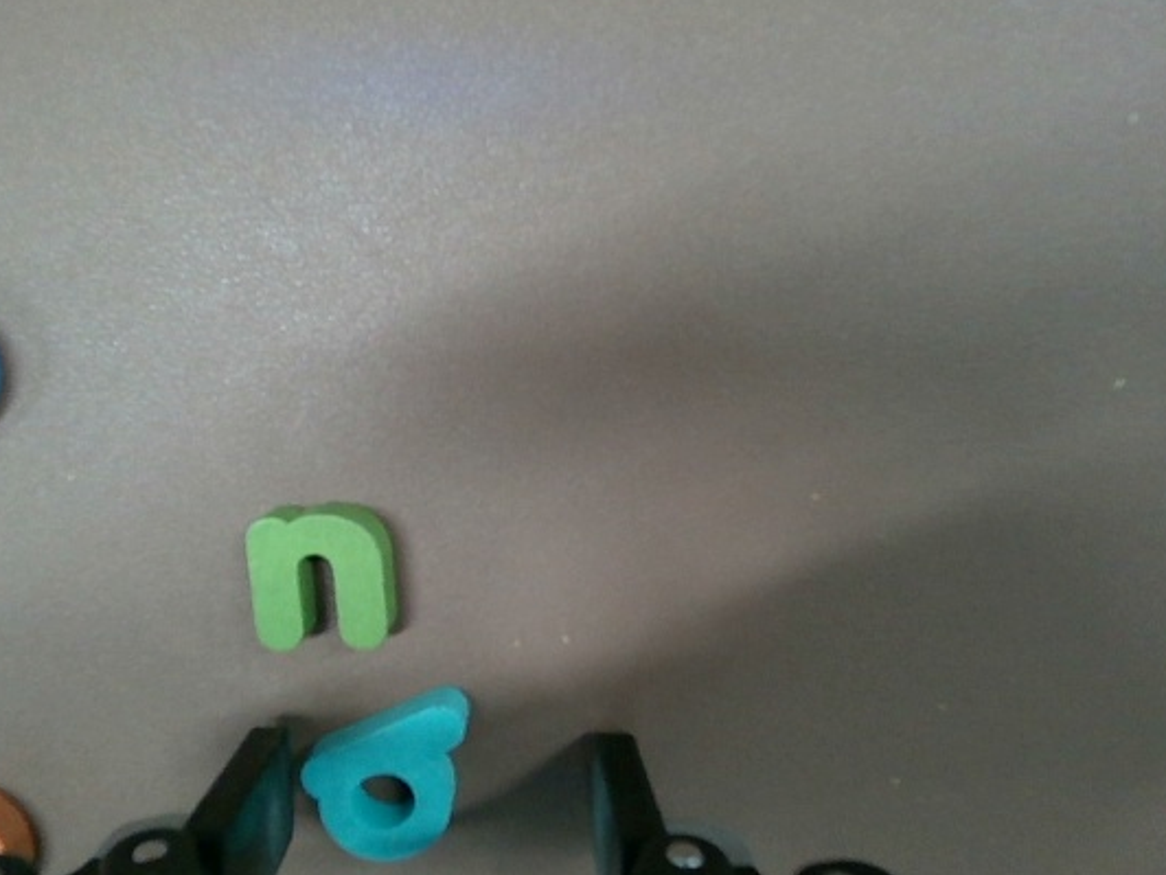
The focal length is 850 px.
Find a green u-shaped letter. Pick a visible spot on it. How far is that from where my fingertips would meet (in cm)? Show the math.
Where the fingertips would meet: at (447, 775), depth ≈ 16.4 cm
Green u-shaped letter: at (338, 533), depth ≈ 14.2 cm
Forward = object depth - fingertip depth = 14.2 - 16.4 = -2.2 cm
Right of the fingertips ≈ -1.7 cm
Down from the fingertips ≈ -4.8 cm
Total distance = √(forward² + right² + down²) = √((-2.2)² + (-1.7)² + (-4.8)²) = 5.5 cm
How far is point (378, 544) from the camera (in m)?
0.142
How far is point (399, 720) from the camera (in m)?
0.148
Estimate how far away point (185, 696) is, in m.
0.158
